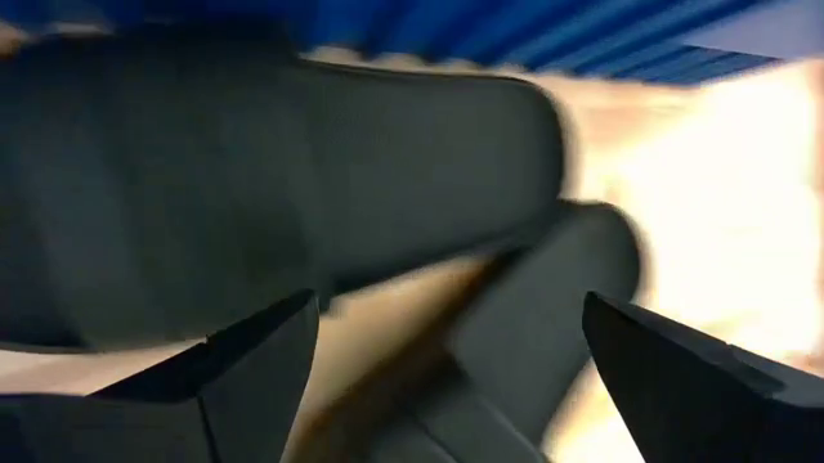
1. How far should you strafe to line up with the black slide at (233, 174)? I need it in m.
left by 0.071 meters
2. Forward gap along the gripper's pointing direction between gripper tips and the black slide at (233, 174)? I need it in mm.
41 millimeters
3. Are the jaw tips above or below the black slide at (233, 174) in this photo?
below
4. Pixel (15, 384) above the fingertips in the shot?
no
